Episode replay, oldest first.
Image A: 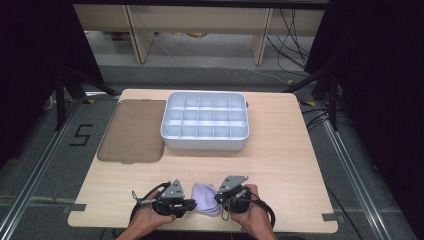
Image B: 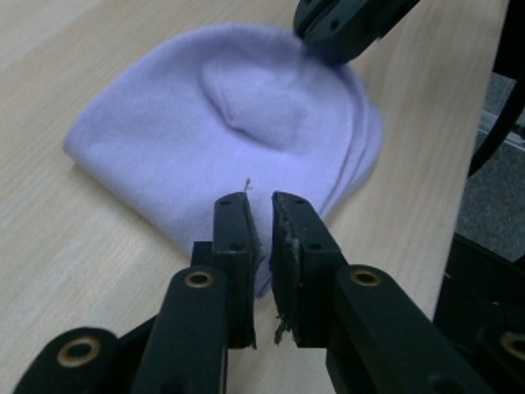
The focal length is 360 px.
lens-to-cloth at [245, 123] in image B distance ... 12 cm
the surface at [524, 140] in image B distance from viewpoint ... 121 cm
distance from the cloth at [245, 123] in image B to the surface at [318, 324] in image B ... 7 cm
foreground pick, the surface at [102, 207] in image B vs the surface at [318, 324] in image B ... the surface at [318, 324] in image B
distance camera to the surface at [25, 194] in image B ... 12 cm
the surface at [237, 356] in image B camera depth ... 11 cm
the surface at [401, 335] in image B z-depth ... 5 cm
